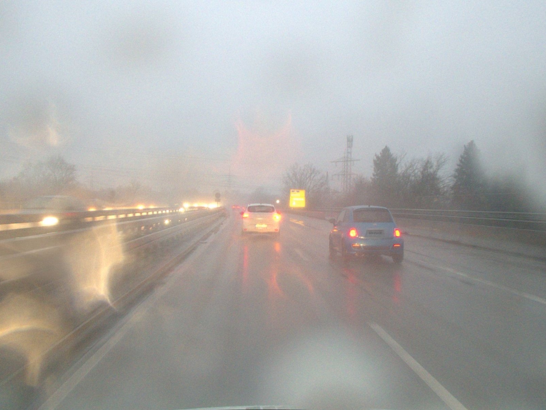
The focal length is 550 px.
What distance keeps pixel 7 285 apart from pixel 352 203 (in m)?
9.42

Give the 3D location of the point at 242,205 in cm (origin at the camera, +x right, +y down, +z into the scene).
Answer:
(-131, 2, 2348)

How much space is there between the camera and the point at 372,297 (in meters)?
13.6

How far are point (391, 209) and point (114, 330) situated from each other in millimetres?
9017

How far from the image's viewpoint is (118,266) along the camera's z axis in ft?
37.4

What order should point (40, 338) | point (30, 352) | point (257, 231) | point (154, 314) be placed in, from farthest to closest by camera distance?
point (257, 231), point (154, 314), point (40, 338), point (30, 352)

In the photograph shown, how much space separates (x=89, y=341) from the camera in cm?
623

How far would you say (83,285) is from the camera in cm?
887

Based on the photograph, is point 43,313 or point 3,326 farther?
point 43,313

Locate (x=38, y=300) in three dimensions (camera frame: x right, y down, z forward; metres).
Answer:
(-3.13, 1.22, 7.31)

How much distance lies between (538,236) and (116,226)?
43.6ft

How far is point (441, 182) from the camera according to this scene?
44.8 ft

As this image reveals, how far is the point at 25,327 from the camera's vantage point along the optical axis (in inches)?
239

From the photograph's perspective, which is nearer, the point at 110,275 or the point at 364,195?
the point at 110,275

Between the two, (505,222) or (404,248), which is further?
(505,222)

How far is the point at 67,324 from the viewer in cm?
645

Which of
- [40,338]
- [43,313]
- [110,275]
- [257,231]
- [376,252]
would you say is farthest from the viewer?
[257,231]

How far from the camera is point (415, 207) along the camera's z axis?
1385cm

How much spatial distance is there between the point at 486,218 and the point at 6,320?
2320 centimetres

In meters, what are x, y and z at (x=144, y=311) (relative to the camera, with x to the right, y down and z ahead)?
(-1.79, 1.42, 7.64)

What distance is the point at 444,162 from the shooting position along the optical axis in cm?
1376

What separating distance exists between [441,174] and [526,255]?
222 inches

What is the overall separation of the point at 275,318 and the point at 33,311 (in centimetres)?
311
